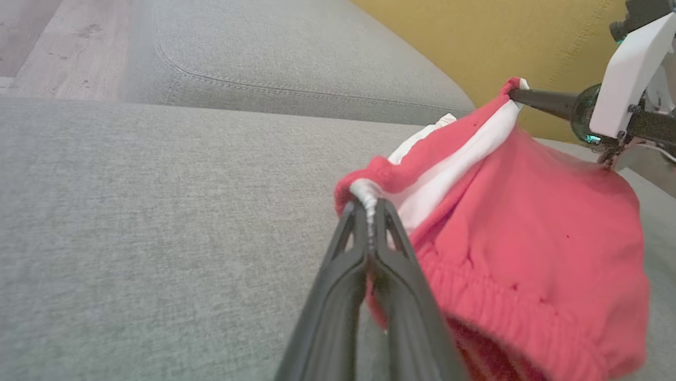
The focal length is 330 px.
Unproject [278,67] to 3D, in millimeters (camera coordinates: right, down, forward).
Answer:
(-74, -153, 418)

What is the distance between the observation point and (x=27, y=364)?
0.098 metres

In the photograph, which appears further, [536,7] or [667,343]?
[536,7]

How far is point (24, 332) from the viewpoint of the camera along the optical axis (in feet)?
0.341

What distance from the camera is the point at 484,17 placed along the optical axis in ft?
2.102

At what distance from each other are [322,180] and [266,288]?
85mm

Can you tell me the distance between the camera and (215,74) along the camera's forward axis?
380mm

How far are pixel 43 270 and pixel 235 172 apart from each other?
3.62 inches

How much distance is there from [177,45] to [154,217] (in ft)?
1.071

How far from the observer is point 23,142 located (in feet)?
0.560

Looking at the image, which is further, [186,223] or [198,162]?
[198,162]

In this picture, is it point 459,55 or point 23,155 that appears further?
point 459,55

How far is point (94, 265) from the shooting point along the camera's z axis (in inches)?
4.98

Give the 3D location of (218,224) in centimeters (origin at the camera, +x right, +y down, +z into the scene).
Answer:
(-5.4, 1.6, 15.7)

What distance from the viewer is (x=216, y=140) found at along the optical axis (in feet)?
0.712

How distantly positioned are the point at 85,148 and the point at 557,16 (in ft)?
2.201

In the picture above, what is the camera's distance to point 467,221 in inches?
5.69
